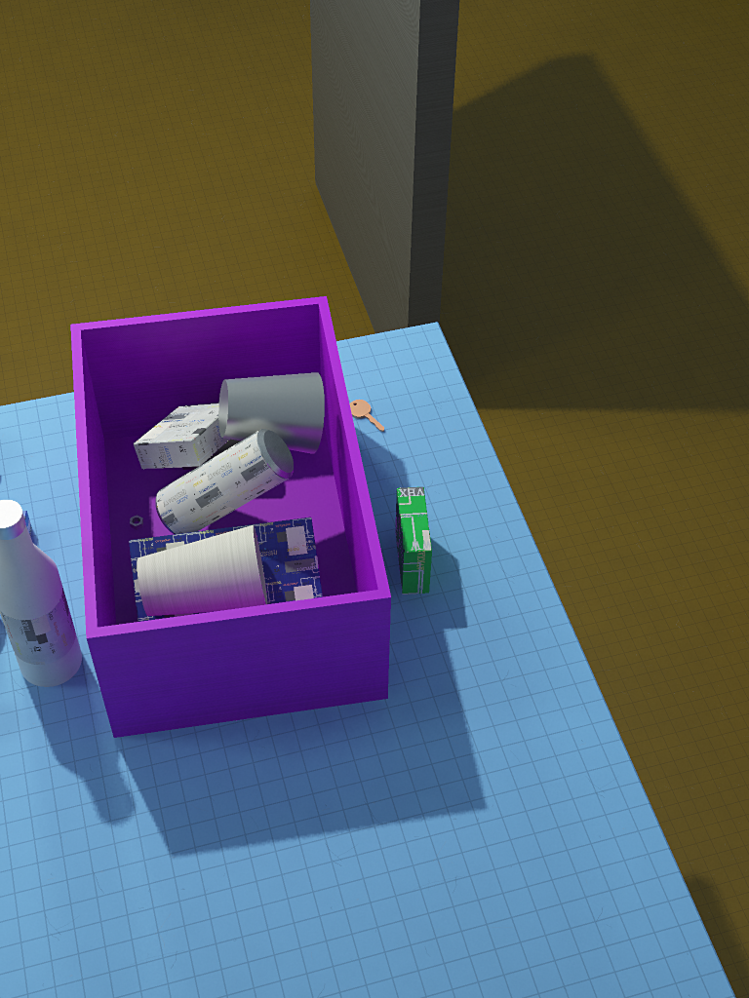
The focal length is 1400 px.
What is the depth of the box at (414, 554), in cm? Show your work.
Real span ≈ 10.7 cm
Opposite edges: (407, 487), (419, 593)
Span in the image = √((419 - 407)² + (593 - 487)²) = 107 px
Distance from the camera = focal length · real span / span in the image = 1400 · 10.7 / 107 = 140.0 cm
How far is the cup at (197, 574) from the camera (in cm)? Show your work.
Real span ≈ 11.3 cm
Opposite edges: (138, 585), (262, 564)
Span in the image = √((262 - 138)² + (585 - 564)²) = 126 px
Distance from the camera = focal length · real span / span in the image = 1400 · 11.3 / 126 = 125.6 cm
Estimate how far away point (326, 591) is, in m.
1.414
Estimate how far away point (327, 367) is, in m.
1.428
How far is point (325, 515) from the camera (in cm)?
147.5
